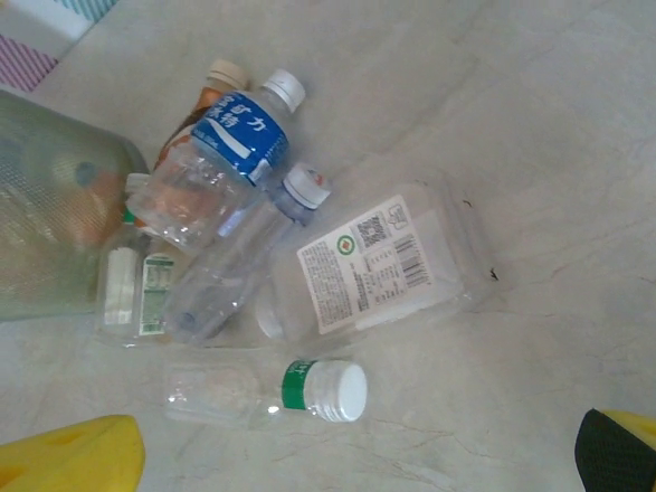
- To list the white-capped bottle at x=247, y=391 after the white label at x=369, y=263 when naming things across the image from one edge to the other, which edge, left or right, do you begin at?
[1] left [2] right
- 2
- Would pushing the white-capped bottle at x=247, y=391 away from the white label at x=369, y=263 send it rightward in this image?
[1] yes [2] no
- 2
